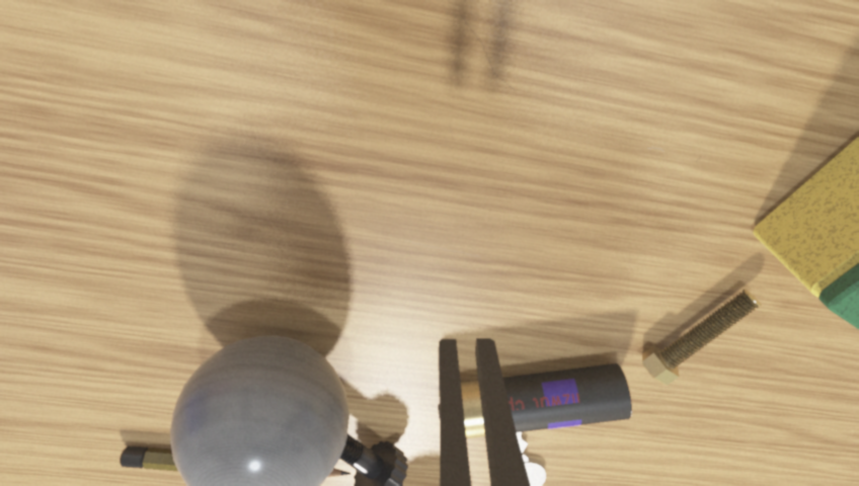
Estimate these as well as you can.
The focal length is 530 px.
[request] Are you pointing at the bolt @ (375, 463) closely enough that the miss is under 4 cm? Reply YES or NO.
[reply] NO
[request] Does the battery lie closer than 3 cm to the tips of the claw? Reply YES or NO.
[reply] NO
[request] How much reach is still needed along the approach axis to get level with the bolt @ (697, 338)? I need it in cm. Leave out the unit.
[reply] 3.4
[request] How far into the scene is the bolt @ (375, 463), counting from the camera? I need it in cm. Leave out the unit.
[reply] 21.6
